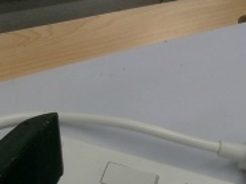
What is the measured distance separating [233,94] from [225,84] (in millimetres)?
13

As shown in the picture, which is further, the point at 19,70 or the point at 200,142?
the point at 19,70

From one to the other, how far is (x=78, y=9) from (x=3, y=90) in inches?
54.71

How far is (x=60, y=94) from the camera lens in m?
0.23

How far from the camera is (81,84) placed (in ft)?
0.79

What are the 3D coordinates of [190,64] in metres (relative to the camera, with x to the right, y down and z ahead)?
(0.062, -0.025, 0.263)

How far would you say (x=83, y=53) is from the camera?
305 millimetres

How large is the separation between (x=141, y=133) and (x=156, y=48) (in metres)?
0.11

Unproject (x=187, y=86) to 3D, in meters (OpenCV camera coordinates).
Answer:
(0.056, -0.004, 0.243)

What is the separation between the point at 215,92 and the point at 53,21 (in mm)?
1338

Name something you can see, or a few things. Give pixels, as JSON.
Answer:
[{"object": "looped cord", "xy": [64, 121]}]

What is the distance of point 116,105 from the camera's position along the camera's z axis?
22.6 centimetres

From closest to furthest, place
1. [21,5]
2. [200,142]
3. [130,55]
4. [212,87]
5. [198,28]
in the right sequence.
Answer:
1. [200,142]
2. [212,87]
3. [130,55]
4. [198,28]
5. [21,5]

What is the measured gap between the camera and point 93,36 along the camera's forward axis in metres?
0.33

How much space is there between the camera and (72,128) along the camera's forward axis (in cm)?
21.1

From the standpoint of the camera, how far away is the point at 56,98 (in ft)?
0.75

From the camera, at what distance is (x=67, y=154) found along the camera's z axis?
0.17 meters

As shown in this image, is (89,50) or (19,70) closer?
(19,70)
